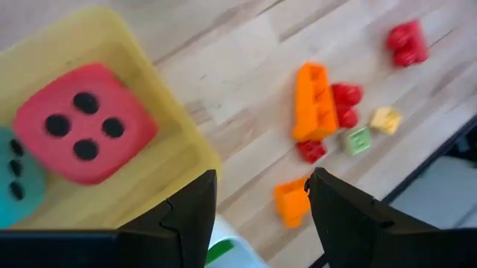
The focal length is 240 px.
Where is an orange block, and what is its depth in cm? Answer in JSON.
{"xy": [315, 110], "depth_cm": 28.6}
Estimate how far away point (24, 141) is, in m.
0.170
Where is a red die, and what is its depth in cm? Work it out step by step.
Position in the image: (85, 127)
Edges: (41, 161), (126, 89)
Size in pixels = √((126 - 41)² + (161 - 89)²) = 111 px
Actual size ≈ 8.0 cm
Distance from the camera = focal length × actual size / size in pixels = 240 × 8.0 / 111 = 17.3 cm
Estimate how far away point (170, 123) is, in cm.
28.1
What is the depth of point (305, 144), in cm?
32.8
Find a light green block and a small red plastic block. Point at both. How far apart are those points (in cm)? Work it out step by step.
Light green block: at (356, 137), depth ≈ 35.2 cm
Small red plastic block: at (311, 148), depth ≈ 32.8 cm
Difference in the image plane ≈ 7.4 cm
Depth difference = 35.2 - 32.8 = 2.4 cm
Straight-line distance = √(difference in the image plane² + depth difference²) = √(7.4² + 2.4²) = 7.8 cm
